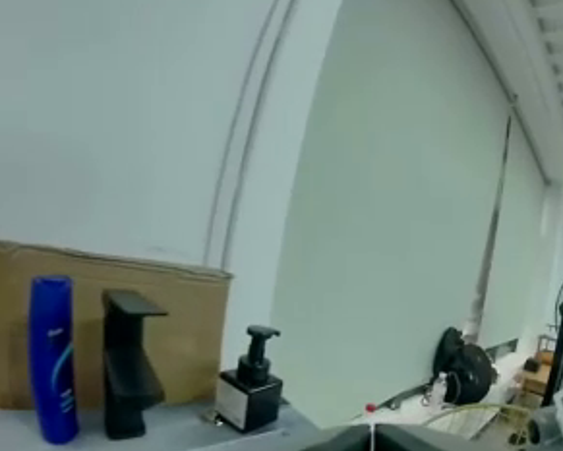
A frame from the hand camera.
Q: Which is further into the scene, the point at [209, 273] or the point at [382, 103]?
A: The point at [382, 103]
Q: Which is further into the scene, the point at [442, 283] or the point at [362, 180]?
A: The point at [442, 283]
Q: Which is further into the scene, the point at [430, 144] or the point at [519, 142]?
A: The point at [519, 142]
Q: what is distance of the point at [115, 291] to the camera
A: About 32.9 centimeters
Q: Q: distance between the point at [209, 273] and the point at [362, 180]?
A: About 62.8 centimeters
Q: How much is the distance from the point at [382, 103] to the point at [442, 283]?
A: About 90.8 centimeters
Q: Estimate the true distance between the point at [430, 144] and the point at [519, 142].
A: About 152.5 centimeters
